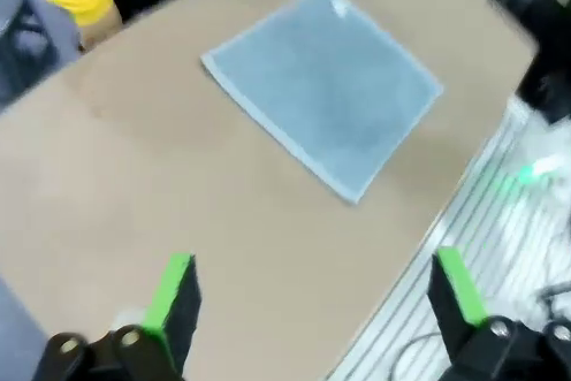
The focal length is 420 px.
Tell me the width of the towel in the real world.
32.8 cm.
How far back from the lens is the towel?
70.9 cm.
